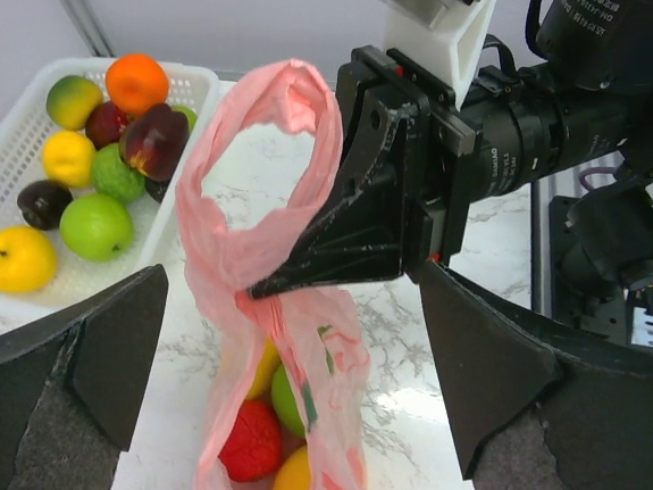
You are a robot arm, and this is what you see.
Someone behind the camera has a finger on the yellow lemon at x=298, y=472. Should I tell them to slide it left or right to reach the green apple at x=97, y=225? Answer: left
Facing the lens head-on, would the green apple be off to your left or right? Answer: right
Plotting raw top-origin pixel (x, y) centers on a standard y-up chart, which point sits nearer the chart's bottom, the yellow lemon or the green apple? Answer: the green apple
